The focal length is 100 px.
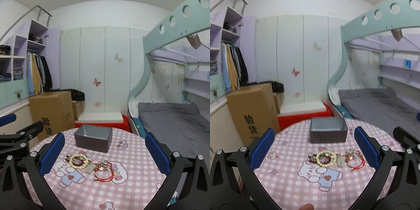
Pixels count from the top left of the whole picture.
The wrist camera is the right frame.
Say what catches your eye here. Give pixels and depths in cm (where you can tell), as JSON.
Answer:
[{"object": "cream bead bracelet", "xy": [326, 158]}, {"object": "grey mattress", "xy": [387, 106], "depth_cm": 100.2}, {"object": "large cardboard box", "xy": [252, 113], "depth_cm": 78.8}, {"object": "open grey box", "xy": [328, 130]}, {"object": "pink checked cloth", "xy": [288, 182], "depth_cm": 21.3}, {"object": "pale green pendant", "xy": [340, 162], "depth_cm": 27.8}]

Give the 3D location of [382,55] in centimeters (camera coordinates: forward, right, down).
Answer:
(146.7, 135.7, -96.1)

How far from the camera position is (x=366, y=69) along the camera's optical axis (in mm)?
1569

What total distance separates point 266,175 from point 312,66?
1.427 metres

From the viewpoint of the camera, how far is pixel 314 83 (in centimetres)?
151.9

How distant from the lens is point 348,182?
20.7 cm

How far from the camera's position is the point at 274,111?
3.465ft

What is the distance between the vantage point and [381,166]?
0.047m

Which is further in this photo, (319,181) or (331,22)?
(331,22)

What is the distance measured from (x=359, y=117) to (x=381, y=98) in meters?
0.662

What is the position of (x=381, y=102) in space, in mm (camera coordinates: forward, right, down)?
(1132, 892, -24)

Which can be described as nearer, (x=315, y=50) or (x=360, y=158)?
(x=360, y=158)

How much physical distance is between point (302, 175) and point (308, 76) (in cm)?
137.5

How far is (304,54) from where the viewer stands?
51.75 inches

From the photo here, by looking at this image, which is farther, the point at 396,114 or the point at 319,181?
the point at 396,114

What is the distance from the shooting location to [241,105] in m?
0.736

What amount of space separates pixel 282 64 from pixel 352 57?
1129 mm

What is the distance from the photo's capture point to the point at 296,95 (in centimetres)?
153.9
